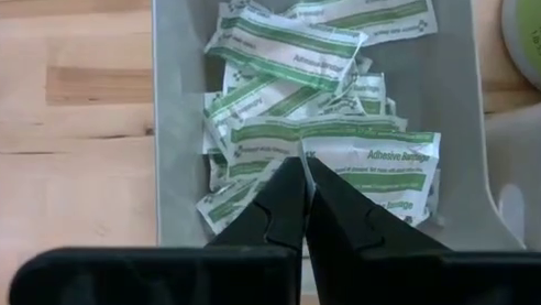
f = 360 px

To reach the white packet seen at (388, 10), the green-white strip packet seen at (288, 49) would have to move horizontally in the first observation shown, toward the right.
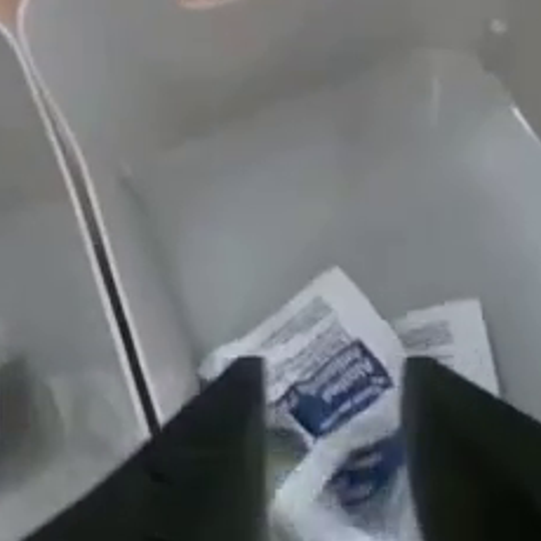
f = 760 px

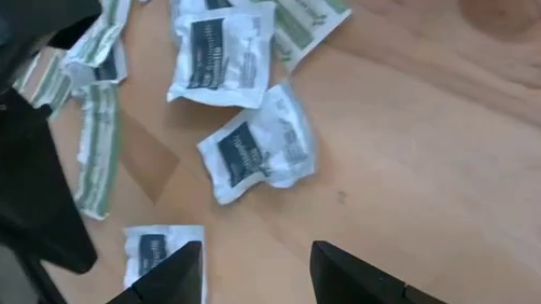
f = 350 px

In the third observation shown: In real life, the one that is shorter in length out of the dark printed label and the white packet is the dark printed label.
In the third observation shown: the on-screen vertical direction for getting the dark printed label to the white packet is down
